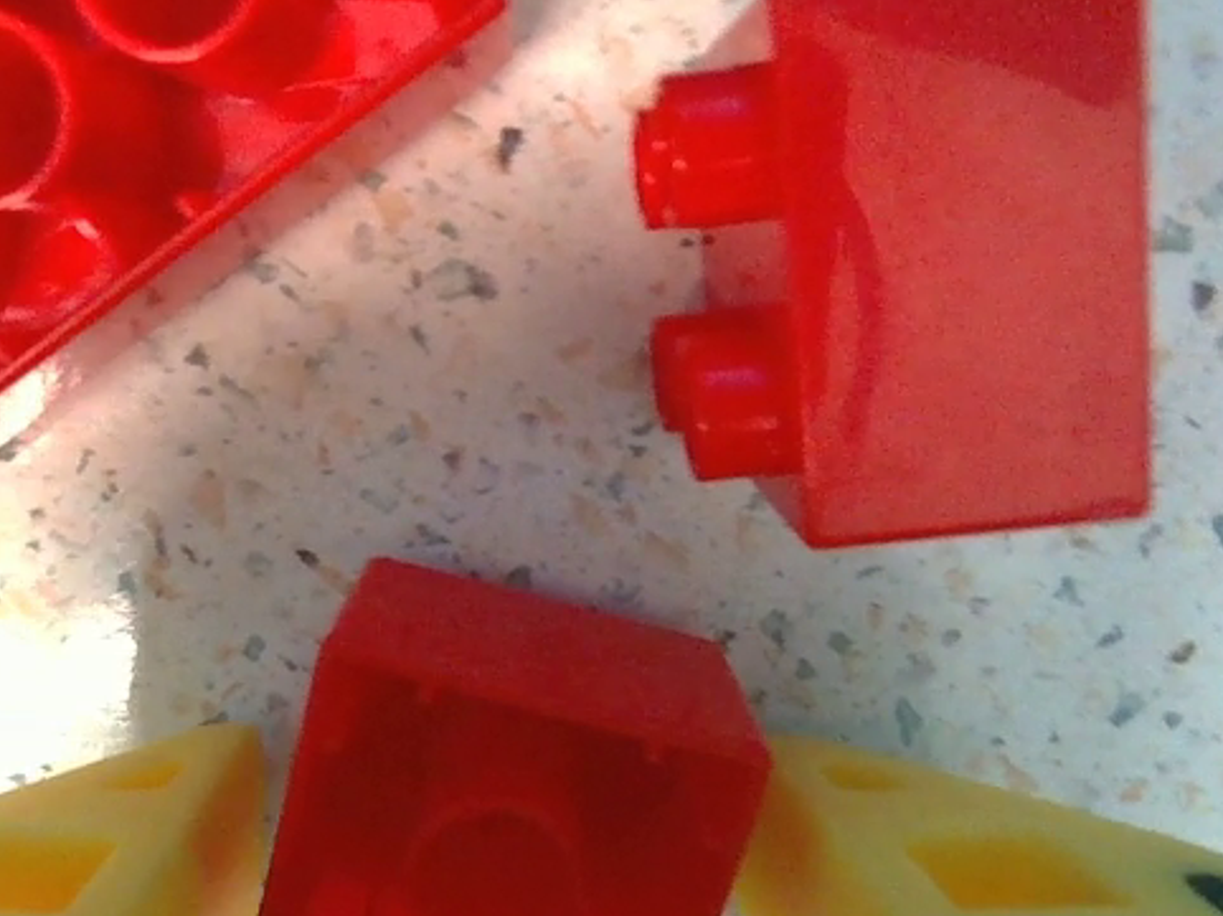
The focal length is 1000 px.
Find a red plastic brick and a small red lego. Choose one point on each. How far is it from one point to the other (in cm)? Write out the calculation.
Red plastic brick: pixel (914, 191), depth: about 5.4 cm
Small red lego: pixel (529, 775), depth: about 6.5 cm
Offset in the image plane: about 4.1 cm
Depth offset = 6.5 - 5.4 = 1.1 cm
Distance = sqrt(offset in the image plane^2 + depth offset^2) = sqrt(4.1^2 + 1.1^2) = 4.2 cm
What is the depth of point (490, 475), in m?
0.088
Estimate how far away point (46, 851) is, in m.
0.070
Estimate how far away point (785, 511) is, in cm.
6.4
